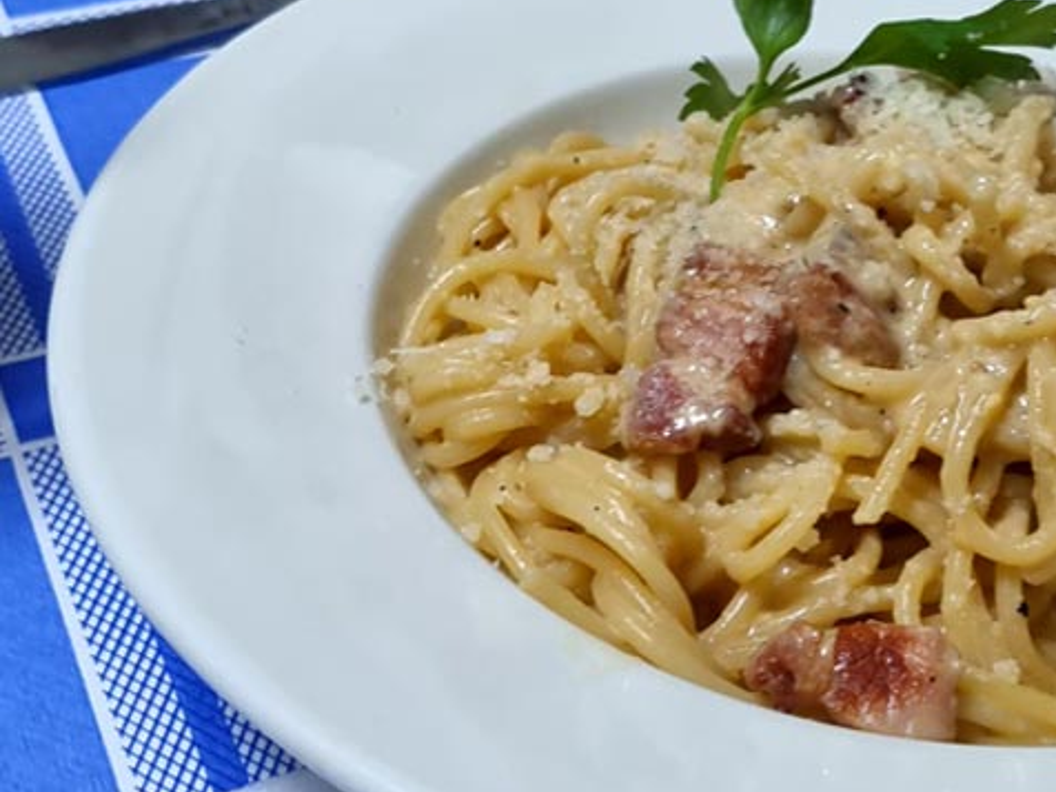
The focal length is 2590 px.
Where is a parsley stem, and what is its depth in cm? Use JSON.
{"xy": [733, 134], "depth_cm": 49.4}
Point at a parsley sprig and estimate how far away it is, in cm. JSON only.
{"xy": [888, 43], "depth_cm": 49.6}
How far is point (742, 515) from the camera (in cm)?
47.4
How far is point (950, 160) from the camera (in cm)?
49.4
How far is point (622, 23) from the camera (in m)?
0.566
